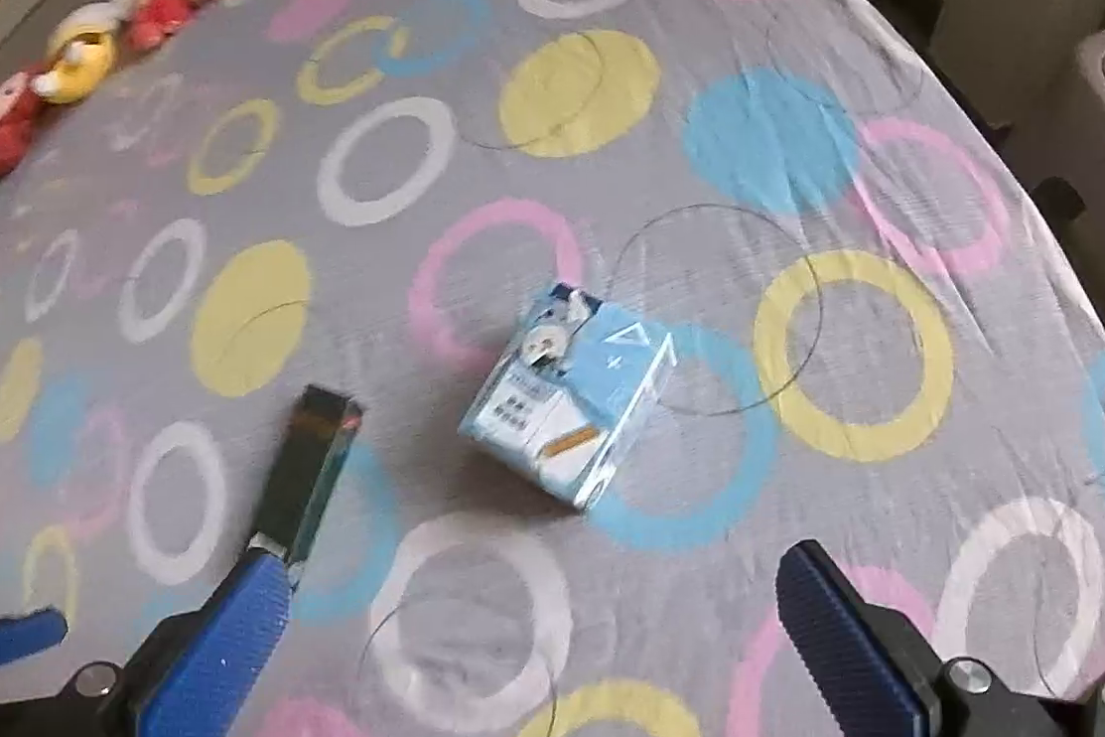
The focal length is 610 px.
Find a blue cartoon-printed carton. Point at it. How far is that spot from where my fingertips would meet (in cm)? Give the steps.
Where the fingertips would meet: pixel (545, 550), depth ≈ 12.9 cm
Blue cartoon-printed carton: pixel (574, 387), depth ≈ 25.2 cm
Ahead = object depth - fingertip depth = 25.2 - 12.9 = 12.3 cm
Right of the fingertips ≈ 1.3 cm
Down from the fingertips ≈ -3.4 cm
Total distance = √(ahead² + right² + down²) = √(12.3² + 1.3² + (-3.4)²) = 12.8 cm
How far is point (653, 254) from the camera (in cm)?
30.4
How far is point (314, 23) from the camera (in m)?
0.475
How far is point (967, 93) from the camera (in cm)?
62.3
